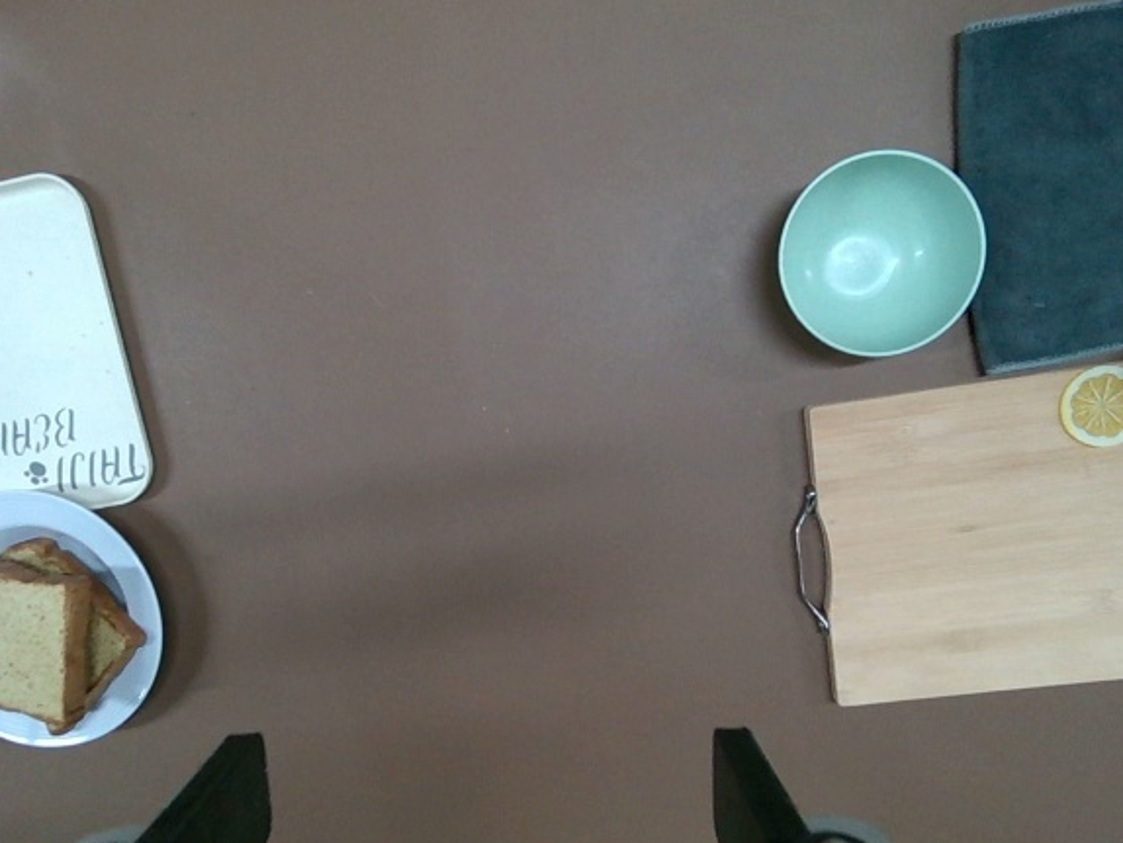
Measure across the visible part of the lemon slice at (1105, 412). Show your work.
Actual size ~ 5.8 cm
Opposite edges: (1105, 366), (1105, 446)
Size in the image = 446 - 366 = 80 px
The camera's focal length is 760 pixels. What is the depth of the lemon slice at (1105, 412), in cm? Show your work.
Depth = focal length * actual size / size in the image = 760 * 5.8 / 80 = 55.1 cm
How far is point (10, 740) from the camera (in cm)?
63.2
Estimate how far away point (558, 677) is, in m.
0.615
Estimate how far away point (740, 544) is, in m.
0.587
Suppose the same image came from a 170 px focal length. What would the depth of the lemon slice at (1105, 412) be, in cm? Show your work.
Depth = focal length * actual size / size in the image = 170 * 5.8 / 80 = 12.3 cm
